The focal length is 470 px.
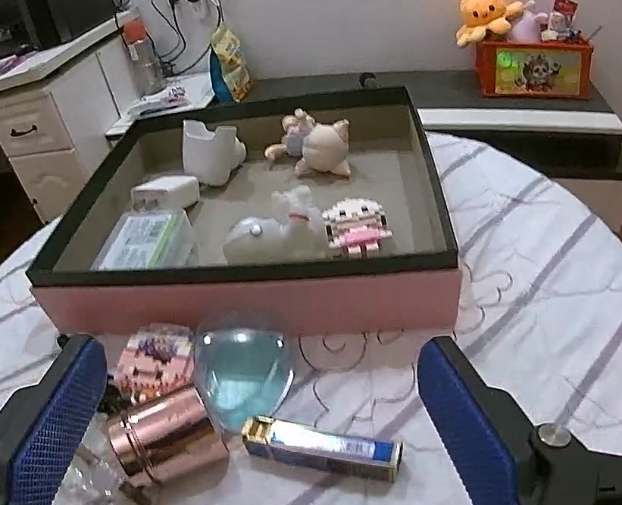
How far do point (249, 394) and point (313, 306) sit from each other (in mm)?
63

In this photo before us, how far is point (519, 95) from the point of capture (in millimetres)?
1138

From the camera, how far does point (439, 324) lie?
0.896 feet

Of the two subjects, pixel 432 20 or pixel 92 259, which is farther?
pixel 432 20

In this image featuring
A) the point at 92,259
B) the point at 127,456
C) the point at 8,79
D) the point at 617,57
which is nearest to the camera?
the point at 127,456

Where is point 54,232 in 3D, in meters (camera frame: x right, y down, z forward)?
(-0.191, -0.013, 0.313)

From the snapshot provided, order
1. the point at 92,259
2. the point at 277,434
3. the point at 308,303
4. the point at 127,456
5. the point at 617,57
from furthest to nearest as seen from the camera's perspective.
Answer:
the point at 617,57 → the point at 92,259 → the point at 308,303 → the point at 277,434 → the point at 127,456

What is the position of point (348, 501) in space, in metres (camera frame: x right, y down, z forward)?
(0.021, 0.120, 0.203)

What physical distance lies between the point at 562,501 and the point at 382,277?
19.2cm

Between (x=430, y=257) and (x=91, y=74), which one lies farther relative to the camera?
(x=91, y=74)

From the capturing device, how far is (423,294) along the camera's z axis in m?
0.26

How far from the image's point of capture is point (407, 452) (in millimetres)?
218

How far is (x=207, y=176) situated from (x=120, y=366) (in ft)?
0.66

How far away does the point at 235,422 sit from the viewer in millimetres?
245

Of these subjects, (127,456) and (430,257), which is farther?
(430,257)

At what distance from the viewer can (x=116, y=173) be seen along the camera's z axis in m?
0.40

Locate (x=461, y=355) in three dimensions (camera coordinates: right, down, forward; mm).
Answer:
(36, 25, 106)

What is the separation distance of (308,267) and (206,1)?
1.36 m

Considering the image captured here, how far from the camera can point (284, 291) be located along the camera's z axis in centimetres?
26.0

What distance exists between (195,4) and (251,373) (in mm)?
1391

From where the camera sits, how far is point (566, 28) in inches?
42.79

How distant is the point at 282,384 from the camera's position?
0.854ft

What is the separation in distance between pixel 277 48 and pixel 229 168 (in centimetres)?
113.8
